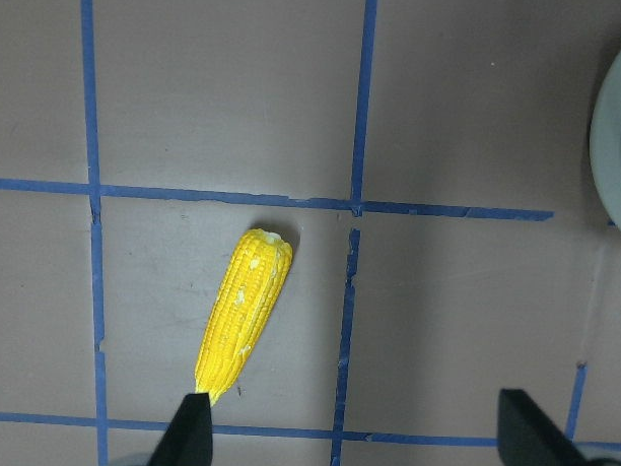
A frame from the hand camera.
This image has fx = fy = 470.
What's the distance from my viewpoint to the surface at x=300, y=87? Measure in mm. 412 millimeters
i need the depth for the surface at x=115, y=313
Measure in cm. 45.6 centimeters
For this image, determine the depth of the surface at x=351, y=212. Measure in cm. 43.5 centimeters
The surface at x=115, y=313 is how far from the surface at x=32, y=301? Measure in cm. 7.9 centimeters
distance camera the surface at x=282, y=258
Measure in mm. 403 millimeters
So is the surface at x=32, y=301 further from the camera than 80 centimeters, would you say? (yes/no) No
